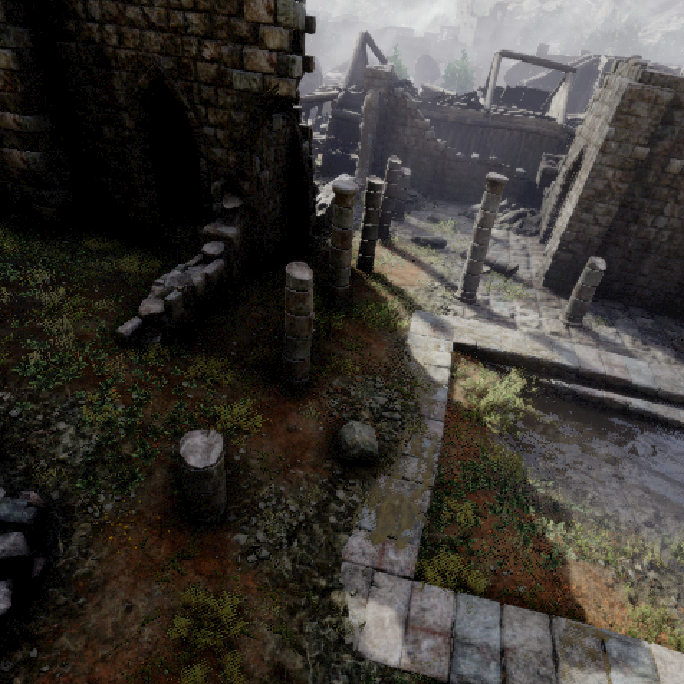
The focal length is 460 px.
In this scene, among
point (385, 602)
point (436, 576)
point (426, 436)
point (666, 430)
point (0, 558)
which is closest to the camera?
point (0, 558)

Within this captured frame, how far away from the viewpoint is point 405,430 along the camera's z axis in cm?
937

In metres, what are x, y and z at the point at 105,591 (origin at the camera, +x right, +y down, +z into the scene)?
(-3.00, 3.19, 5.84)

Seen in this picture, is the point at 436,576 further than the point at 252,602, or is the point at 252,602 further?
the point at 436,576

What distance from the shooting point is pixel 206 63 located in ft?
33.6

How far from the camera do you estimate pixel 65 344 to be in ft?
27.8

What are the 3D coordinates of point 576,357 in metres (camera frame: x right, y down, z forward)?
(6.49, 0.44, 12.37)

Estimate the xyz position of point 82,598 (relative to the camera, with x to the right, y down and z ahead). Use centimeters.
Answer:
(-322, 321, 572)

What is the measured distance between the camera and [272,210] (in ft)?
43.8

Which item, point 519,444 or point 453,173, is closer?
point 519,444

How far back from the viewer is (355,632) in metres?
6.10

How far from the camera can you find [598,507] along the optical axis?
8789mm

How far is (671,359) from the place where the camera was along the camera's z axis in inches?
527

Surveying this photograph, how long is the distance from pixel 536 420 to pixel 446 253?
9.61 metres

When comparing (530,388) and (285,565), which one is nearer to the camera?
(285,565)

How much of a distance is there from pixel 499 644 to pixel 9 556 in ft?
20.9

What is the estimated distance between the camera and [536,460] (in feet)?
31.6

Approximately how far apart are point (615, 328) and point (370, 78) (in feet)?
56.5

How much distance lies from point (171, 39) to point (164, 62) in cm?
50

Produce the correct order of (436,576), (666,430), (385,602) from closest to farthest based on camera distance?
(385,602), (436,576), (666,430)

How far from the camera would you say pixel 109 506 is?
21.9ft

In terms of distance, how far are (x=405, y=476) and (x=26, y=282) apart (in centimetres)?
858

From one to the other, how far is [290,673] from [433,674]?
184cm
